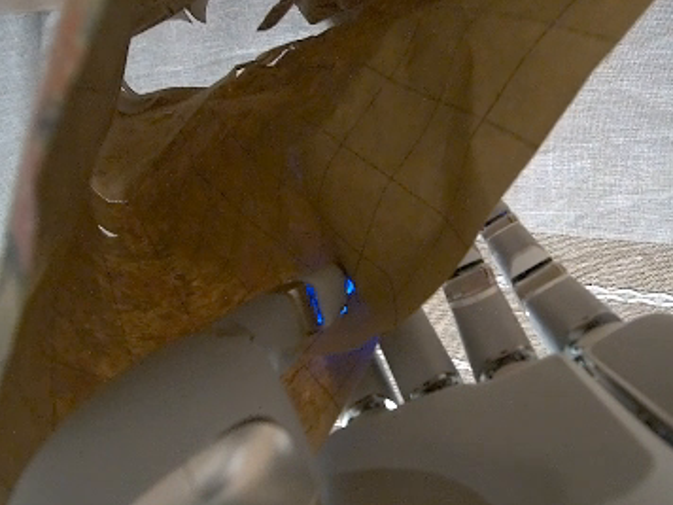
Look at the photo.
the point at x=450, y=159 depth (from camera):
117 millimeters.
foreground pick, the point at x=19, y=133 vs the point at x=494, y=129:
The point at x=494, y=129.
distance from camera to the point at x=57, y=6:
578 millimeters.
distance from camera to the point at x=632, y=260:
391 millimeters.
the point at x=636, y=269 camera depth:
392 millimeters.
